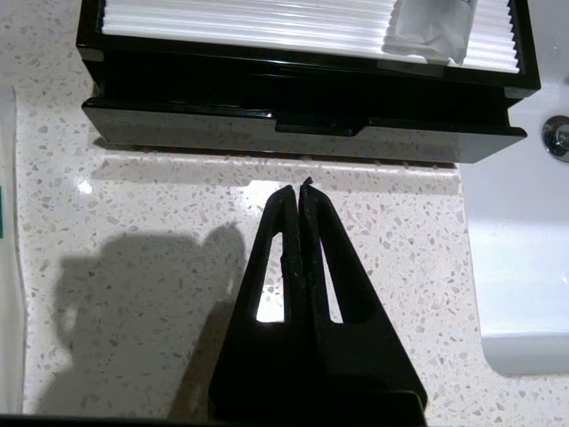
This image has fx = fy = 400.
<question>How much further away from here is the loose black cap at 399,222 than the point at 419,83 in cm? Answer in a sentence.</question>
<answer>I can't answer that: there isn't a loose black cap in the photo.</answer>
